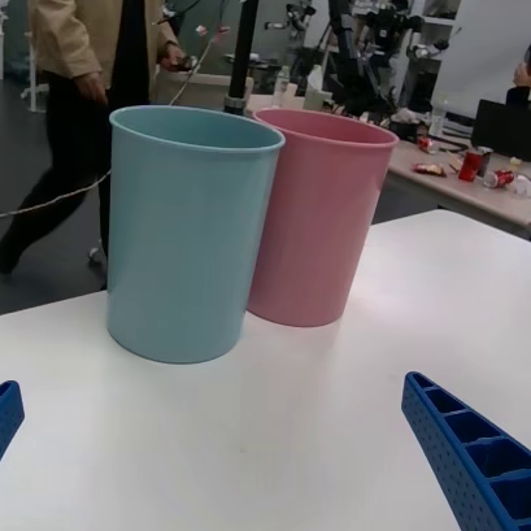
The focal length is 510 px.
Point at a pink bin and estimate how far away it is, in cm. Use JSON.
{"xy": [317, 216], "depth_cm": 53.4}
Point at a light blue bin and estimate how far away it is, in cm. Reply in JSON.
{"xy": [188, 230], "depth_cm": 44.1}
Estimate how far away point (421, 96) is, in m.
6.925
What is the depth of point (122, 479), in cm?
37.7
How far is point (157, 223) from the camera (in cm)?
44.1
